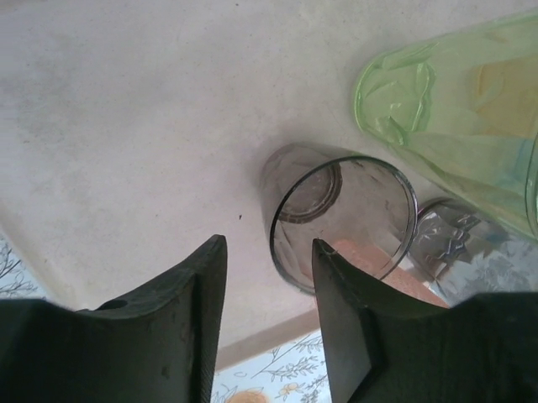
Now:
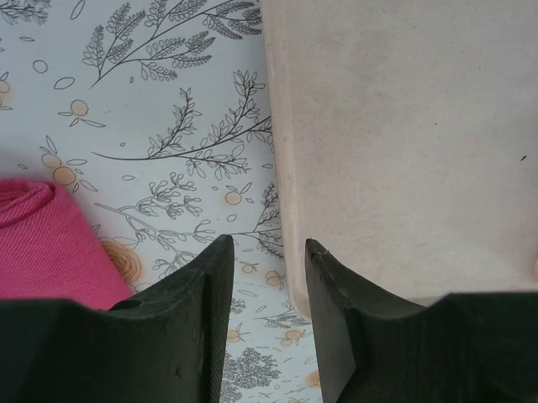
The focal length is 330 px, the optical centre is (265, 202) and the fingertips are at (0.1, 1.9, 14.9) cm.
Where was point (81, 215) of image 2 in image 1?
out of view
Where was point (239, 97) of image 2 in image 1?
out of view
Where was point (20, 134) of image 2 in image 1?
out of view
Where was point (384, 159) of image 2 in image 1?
[134, 249]
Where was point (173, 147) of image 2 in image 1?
out of view
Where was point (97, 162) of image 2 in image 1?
out of view
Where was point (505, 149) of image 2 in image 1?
[222, 215]
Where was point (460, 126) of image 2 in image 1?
[176, 211]
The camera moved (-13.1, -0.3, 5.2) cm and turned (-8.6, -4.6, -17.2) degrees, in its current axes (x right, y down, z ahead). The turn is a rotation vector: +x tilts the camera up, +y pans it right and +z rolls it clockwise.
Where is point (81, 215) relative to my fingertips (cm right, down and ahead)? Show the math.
Same point in image 1: out of view, so can't triangulate
Depth ≈ 18.5 cm
Right of the camera = (x − centre x) × depth / focal length = (81 − 265) × 18.5 / 330 = -10.3 cm
Down from the camera = (y − centre y) × depth / focal length = (215 − 202) × 18.5 / 330 = 0.7 cm
Offset = (right, down, depth) − fingertips = (-10.3, 0.7, 18.5) − (0.1, 1.9, 14.9) = (-10.4, -1.2, 3.6) cm
Between the fingers? no
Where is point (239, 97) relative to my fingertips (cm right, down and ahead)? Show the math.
Same point in image 1: out of view, so can't triangulate
Depth ≈ 15.7 cm
Right of the camera = (x − centre x) × depth / focal length = (239 − 265) × 15.7 / 330 = -1.2 cm
Down from the camera = (y − centre y) × depth / focal length = (97 − 202) × 15.7 / 330 = -5.0 cm
Offset = (right, down, depth) − fingertips = (-1.2, -5.0, 15.7) − (0.1, 1.9, 14.9) = (-1.3, -6.9, 0.8) cm
Between the fingers? no
